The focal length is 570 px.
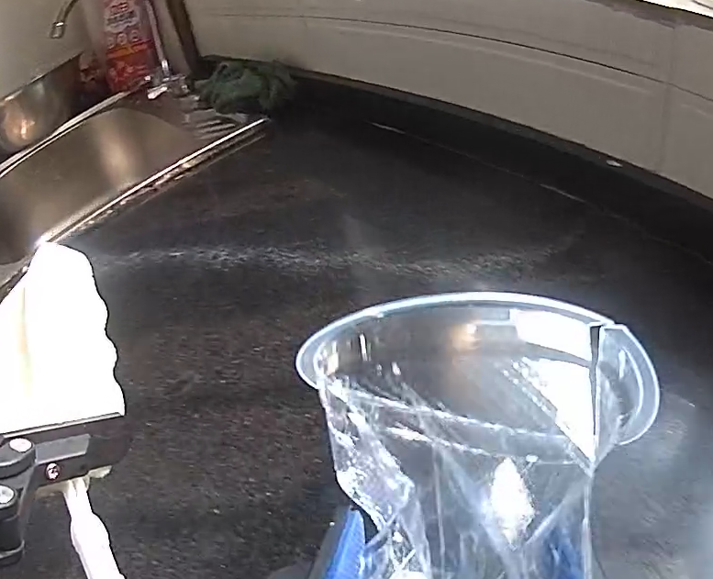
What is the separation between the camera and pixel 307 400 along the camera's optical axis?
325 millimetres

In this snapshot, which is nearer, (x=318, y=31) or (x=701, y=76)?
(x=701, y=76)

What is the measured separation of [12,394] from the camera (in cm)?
17.0

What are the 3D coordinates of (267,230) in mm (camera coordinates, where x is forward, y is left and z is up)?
(473, 76, 50)

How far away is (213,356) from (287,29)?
0.47 m

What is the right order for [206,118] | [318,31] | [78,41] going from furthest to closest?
[78,41]
[206,118]
[318,31]

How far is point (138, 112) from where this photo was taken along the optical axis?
0.86 m

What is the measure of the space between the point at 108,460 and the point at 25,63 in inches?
44.87

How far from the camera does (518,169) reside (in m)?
0.47

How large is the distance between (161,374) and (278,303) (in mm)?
96

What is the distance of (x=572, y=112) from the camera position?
16.05 inches

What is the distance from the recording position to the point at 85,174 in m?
0.94

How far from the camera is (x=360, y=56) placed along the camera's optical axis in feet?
1.91

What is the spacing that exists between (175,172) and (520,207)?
0.38m

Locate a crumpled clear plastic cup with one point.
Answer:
(479, 488)

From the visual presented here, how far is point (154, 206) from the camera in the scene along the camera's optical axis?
558mm

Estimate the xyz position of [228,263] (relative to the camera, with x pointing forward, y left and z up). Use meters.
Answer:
(0.448, 0.103, 0.022)

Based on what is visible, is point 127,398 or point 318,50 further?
point 318,50
